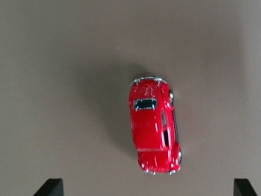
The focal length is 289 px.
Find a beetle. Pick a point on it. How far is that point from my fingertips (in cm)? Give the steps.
Where the fingertips would meet: at (149, 183), depth ≈ 16.4 cm
Beetle: at (154, 124), depth ≈ 27.9 cm
Forward = object depth - fingertip depth = 27.9 - 16.4 = 11.5 cm
Right of the fingertips ≈ -0.2 cm
Down from the fingertips ≈ -1.4 cm
Straight-line distance = √(forward² + right² + down²) = √(11.5² + (-0.2)² + (-1.4)²) = 11.6 cm
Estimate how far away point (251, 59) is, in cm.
27.8
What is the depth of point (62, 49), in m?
0.323
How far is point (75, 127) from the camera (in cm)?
34.3
